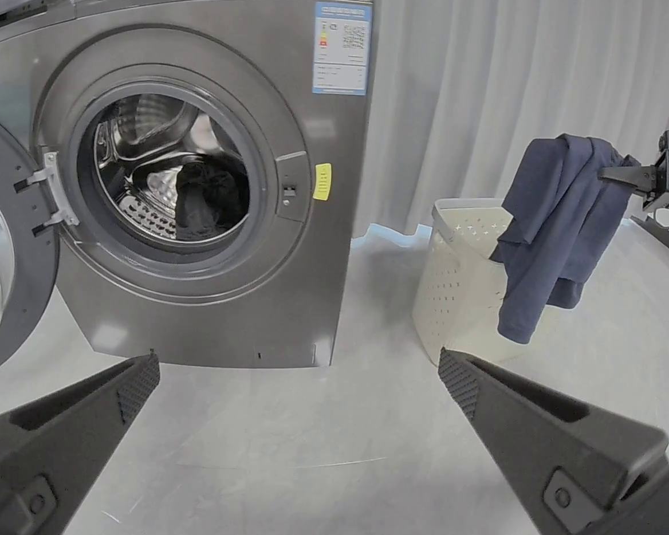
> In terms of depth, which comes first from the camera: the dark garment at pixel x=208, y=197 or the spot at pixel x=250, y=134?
The spot at pixel x=250, y=134 is the nearer one.
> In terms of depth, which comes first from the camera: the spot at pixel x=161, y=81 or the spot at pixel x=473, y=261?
The spot at pixel x=161, y=81 is the nearer one.
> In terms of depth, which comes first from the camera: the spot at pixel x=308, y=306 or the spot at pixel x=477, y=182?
The spot at pixel x=308, y=306 is the nearer one.
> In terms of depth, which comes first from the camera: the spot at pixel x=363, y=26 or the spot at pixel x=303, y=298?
The spot at pixel x=363, y=26 is the nearer one.
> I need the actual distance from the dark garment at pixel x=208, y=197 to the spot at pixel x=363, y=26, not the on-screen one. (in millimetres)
Straight line: 457 millimetres.
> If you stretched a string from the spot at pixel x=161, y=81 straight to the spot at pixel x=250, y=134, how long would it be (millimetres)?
Approximately 135 millimetres.
